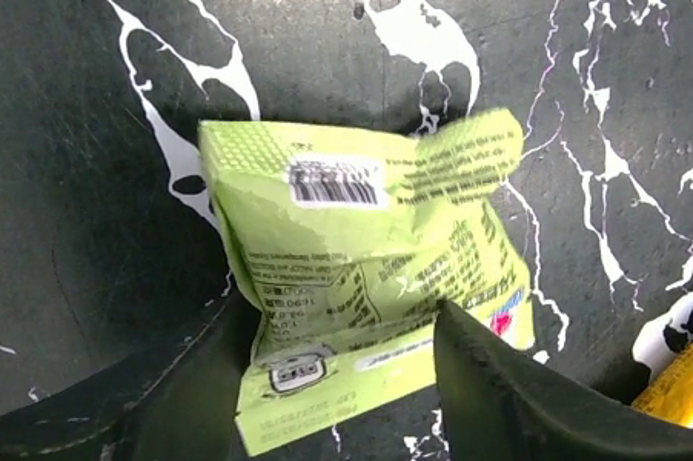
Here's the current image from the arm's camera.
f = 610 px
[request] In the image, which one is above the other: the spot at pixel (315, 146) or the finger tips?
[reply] the spot at pixel (315, 146)
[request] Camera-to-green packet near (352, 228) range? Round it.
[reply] 12 cm
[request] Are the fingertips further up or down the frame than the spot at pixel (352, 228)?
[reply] down
